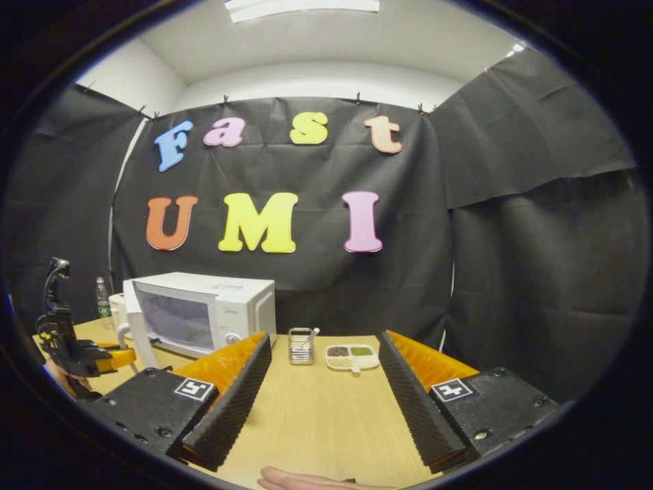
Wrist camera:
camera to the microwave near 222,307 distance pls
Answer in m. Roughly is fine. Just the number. 0.46
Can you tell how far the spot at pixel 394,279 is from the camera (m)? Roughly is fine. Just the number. 0.91
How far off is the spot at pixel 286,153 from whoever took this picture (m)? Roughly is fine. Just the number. 0.95
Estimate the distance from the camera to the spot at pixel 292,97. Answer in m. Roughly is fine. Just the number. 0.98
